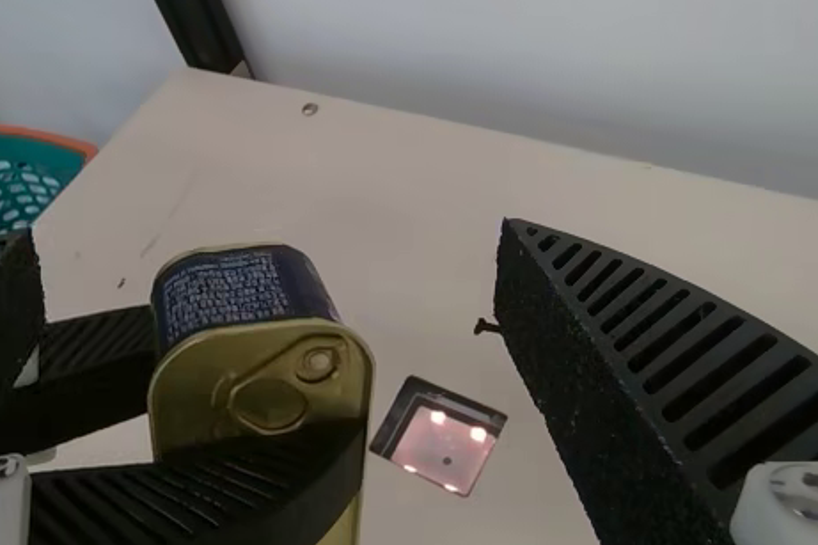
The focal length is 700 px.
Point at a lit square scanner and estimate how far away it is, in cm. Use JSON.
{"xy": [439, 435], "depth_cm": 38.6}
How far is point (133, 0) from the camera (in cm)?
73.0
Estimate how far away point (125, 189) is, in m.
0.59
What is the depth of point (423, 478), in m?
0.37
